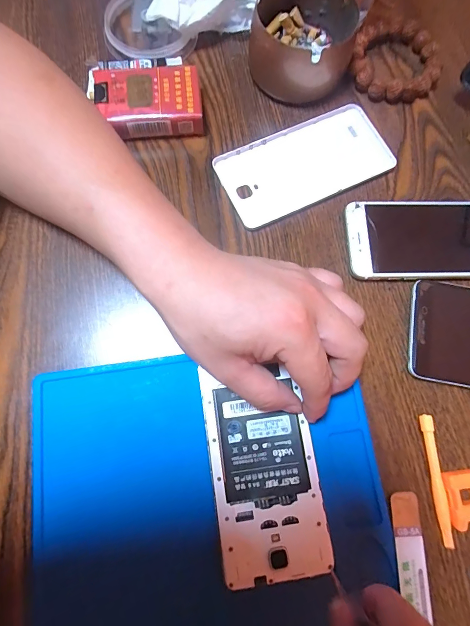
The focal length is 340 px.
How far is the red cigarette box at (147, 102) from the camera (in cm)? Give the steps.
Endpoints: (93, 102), (202, 102)
Actual size ~ 9.2 cm
Size in pixels = 202 - 93 = 109 px
Distance from the camera = focal length * actual size / size in pixels = 340 * 9.2 / 109 = 28.7 cm
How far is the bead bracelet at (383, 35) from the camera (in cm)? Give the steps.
Endpoints: (350, 65), (441, 65)
Actual size ~ 8.4 cm
Size in pixels = 441 - 350 = 91 px
Distance from the camera = focal length * actual size / size in pixels = 340 * 8.4 / 91 = 31.4 cm
